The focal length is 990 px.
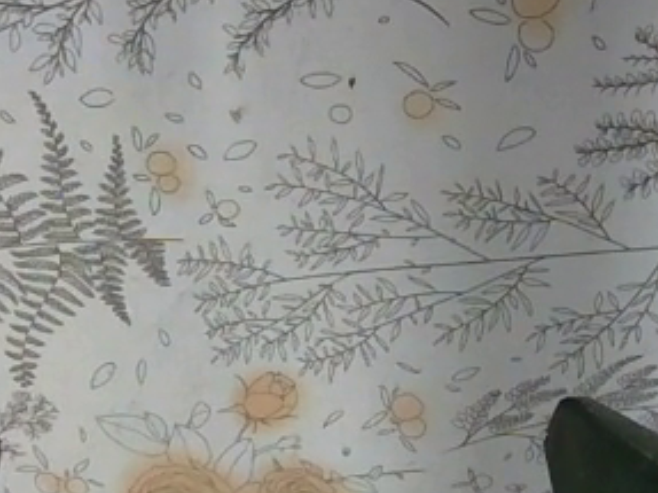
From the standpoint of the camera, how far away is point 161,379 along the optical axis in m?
0.32

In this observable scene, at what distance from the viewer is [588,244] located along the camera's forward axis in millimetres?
297

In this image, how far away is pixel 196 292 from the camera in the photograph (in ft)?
1.03

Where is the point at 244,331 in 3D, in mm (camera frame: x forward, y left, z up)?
(316, 28, -27)

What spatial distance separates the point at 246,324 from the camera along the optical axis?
0.32m

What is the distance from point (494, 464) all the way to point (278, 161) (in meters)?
0.12

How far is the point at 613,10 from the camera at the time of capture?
0.905ft

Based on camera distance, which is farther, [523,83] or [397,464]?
[397,464]

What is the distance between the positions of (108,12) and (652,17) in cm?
15.1

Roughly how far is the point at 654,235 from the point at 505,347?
0.181 feet

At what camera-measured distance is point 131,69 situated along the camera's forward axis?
0.29 meters

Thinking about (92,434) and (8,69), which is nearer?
(8,69)

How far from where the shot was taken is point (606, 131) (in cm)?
28.6

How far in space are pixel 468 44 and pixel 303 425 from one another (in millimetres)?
131

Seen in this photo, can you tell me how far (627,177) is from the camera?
0.29m

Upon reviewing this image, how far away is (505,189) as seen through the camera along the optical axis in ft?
0.96

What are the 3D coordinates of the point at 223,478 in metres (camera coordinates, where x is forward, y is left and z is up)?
(0.334, 0.036, -0.079)

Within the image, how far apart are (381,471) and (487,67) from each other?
13.5cm

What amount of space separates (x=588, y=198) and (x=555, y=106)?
1.14 inches

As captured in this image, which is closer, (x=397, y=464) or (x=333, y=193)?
(x=333, y=193)

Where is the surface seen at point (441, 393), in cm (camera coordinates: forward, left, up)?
(31.7, -3.5, -4.7)
